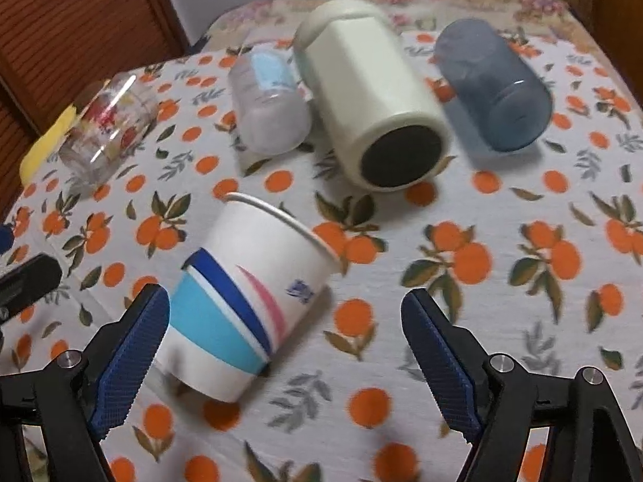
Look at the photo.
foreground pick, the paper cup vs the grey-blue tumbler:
The paper cup
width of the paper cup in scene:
0.056 m
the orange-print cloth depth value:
0.160 m
